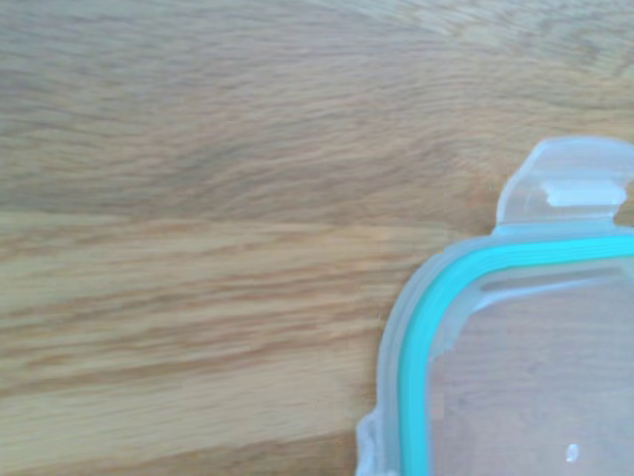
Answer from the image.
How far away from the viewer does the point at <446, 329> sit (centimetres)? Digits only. 15.9
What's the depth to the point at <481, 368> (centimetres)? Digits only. 16.5
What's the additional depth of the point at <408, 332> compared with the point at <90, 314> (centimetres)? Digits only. 3.5
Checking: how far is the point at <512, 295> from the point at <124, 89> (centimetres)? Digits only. 11.6
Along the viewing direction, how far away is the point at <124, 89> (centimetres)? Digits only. 11.6
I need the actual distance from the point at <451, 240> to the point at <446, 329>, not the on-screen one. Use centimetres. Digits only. 2.4
